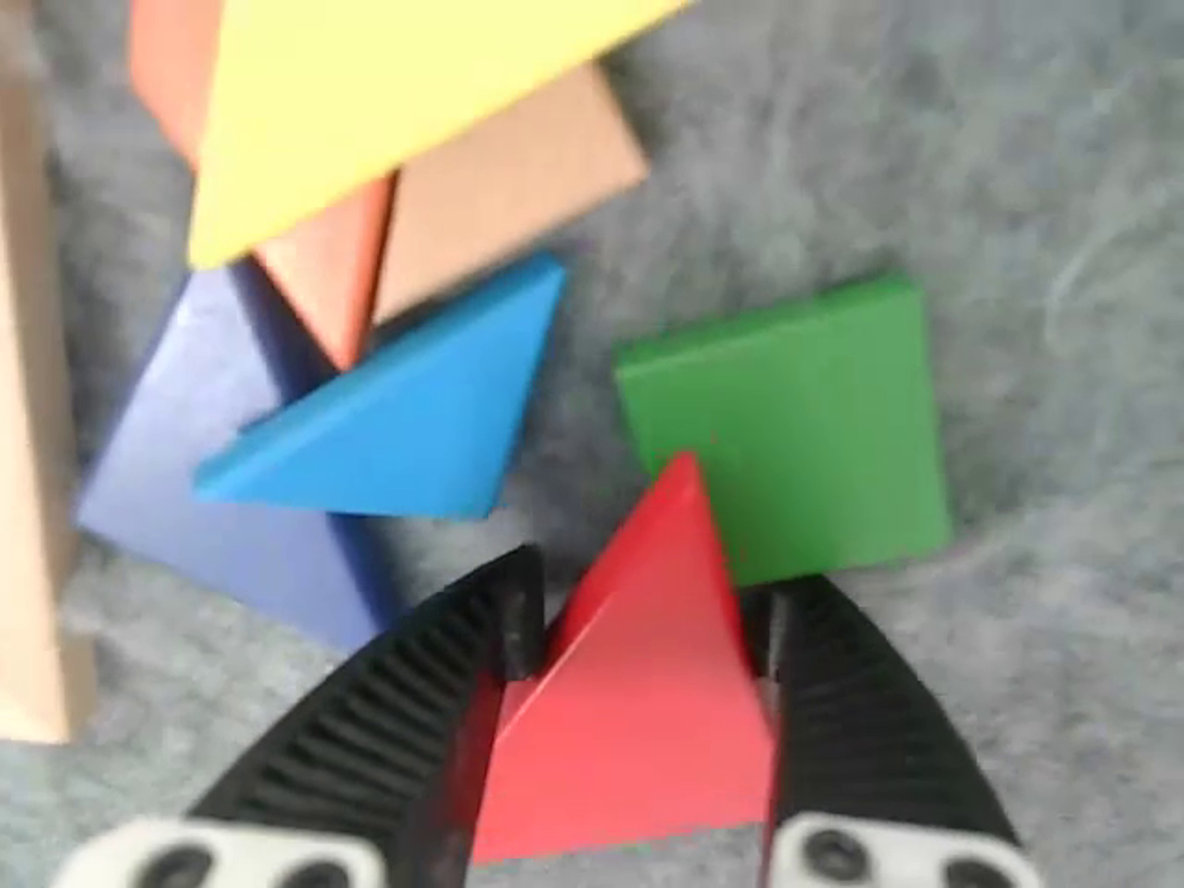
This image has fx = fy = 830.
**Question:** So how far away from us is the yellow triangle at (372,95) in this picture?
**Answer:** Approx. 71 mm.

**Question:** How far does the camera sit from the green square?
**Answer:** Approx. 100 mm.

**Question:** the green square, width
**Answer:** Approx. 34 mm.

**Question:** Using depth, how far is the yellow triangle at (372,95) from the green square at (796,435)?
**Answer:** Approx. 59 mm.

**Question:** Which sits in front relative to the camera, the blue triangle at (398,417) or the red triangle at (639,724)?
**Answer:** The blue triangle.

